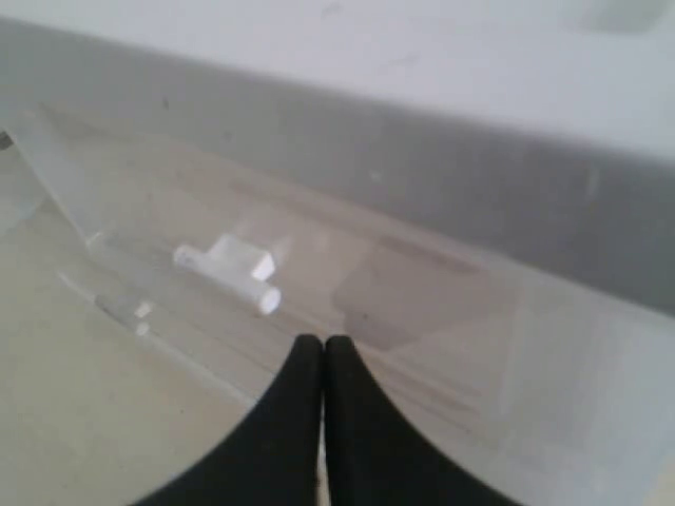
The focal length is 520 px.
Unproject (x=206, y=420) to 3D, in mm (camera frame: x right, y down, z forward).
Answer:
(-74, 107, 296)

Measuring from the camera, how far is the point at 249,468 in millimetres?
67

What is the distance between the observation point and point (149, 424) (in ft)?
0.987

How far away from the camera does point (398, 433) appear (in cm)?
7.7

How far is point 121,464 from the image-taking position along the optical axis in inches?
11.25

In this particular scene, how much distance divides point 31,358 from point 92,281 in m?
0.066

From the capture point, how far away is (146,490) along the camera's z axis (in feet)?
0.896

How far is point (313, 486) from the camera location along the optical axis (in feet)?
0.209

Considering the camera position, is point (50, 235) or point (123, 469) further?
point (50, 235)

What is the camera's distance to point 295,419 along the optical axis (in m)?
0.080

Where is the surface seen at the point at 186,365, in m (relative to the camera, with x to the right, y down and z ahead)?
(-0.093, 0.083, 0.325)

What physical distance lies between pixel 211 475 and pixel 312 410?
0.023 m

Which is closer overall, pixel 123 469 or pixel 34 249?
pixel 123 469

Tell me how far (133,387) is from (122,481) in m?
0.056

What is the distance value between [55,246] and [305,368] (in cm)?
39.1

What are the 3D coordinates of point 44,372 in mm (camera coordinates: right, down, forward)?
(-186, 90, 335)

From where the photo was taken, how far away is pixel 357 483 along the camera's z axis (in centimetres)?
6.3

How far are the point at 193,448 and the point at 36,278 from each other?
203mm

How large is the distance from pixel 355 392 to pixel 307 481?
0.026 metres

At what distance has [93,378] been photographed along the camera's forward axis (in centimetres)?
32.7
